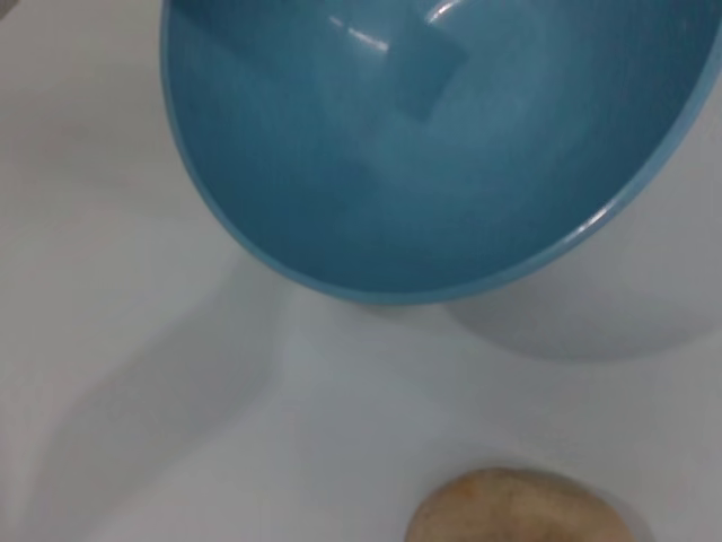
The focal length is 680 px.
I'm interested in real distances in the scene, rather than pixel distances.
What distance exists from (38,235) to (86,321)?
75 millimetres

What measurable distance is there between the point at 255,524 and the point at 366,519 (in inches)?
1.67

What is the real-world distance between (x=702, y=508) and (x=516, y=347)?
0.081 m

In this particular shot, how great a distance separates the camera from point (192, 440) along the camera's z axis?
28.2 cm

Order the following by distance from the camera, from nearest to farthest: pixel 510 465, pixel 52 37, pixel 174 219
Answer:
pixel 510 465
pixel 174 219
pixel 52 37

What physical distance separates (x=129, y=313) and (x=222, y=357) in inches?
2.40

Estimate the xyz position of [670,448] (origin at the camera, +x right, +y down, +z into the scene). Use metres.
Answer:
(0.100, 0.058, 0.229)

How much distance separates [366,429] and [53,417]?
15.0cm

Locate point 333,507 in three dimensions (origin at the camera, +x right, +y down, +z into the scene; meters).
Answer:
(-0.013, 0.086, 0.251)

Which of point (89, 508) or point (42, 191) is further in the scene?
point (42, 191)

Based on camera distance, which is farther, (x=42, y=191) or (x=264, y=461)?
(x=42, y=191)

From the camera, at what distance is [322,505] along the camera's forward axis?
0.252 metres

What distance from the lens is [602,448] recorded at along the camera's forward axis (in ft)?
0.771

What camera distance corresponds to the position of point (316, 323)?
29.4cm

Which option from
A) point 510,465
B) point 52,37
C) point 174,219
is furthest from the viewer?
point 52,37

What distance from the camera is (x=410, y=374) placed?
0.269m

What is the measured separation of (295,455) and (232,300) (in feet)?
0.273

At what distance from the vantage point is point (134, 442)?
29.1 cm

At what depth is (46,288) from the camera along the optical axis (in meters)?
0.356

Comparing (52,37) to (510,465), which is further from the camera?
(52,37)

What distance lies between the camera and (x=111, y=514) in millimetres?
276

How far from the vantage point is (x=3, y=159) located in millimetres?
421

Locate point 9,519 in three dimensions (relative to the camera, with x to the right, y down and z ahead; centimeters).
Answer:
(-15.2, 10.5, 29.1)
